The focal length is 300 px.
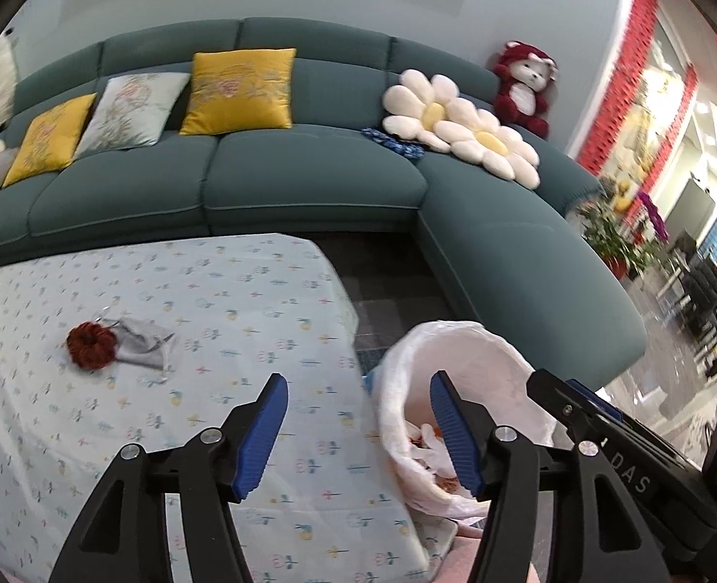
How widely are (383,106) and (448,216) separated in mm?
737

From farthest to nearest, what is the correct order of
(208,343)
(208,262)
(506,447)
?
(208,262), (208,343), (506,447)

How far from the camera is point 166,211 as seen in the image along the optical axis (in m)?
0.692

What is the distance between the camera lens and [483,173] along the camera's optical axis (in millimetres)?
1051

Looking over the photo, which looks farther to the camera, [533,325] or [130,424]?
[533,325]

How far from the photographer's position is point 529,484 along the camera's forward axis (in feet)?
0.178

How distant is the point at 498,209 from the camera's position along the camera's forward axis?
0.846 metres

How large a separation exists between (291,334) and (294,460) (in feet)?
0.522

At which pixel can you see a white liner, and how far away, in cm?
(467, 371), 44.5 cm

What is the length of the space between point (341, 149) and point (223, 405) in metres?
0.867

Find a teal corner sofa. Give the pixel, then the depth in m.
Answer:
(318, 178), 0.816 m

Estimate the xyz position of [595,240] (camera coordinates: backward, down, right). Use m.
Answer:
(-1.291, -0.306, 1.363)

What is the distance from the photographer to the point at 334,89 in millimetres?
1086

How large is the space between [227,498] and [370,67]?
155.5 cm

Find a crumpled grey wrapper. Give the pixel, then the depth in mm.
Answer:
[144,342], 285 mm

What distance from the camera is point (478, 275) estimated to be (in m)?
0.692

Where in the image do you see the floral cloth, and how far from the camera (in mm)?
[240, 294], 393 mm

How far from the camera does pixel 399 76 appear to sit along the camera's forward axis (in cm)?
116.0

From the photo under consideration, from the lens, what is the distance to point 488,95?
51.83 inches

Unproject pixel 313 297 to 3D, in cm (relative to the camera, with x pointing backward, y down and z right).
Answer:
(-41.7, 0.8, -6.4)

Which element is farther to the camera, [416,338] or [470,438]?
[416,338]
